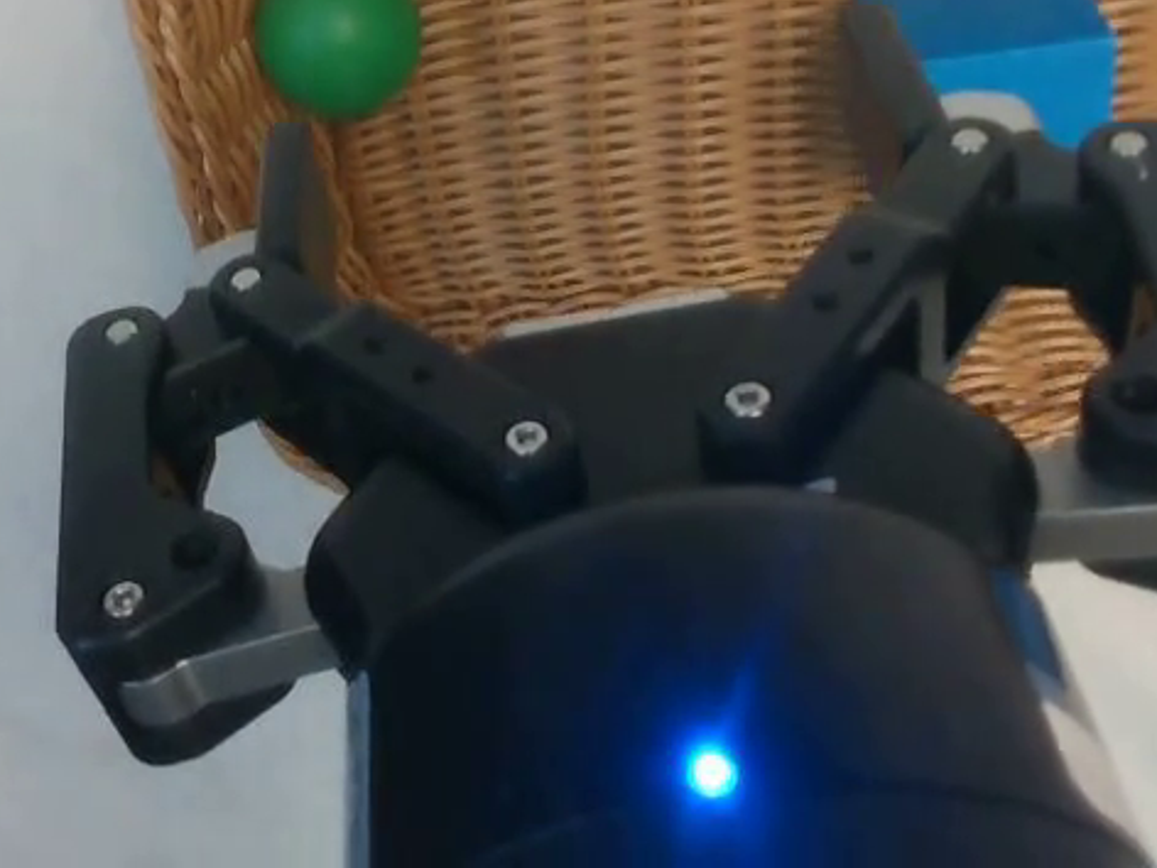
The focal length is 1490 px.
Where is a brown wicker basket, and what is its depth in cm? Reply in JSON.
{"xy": [638, 13], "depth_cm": 39.7}
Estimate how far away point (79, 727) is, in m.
0.616
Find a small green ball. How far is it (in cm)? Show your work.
Location: (337, 30)
Opposite edges: (253, 30), (422, 30)
Size in the image = 422 − 253 = 169 px
True size ≈ 4.4 cm
Depth = focal length × true size / size in the image = 1490 × 4.4 / 169 = 38.8 cm
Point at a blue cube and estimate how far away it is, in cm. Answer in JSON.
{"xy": [981, 47], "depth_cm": 34.3}
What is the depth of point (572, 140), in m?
0.420
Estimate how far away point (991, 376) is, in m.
0.415
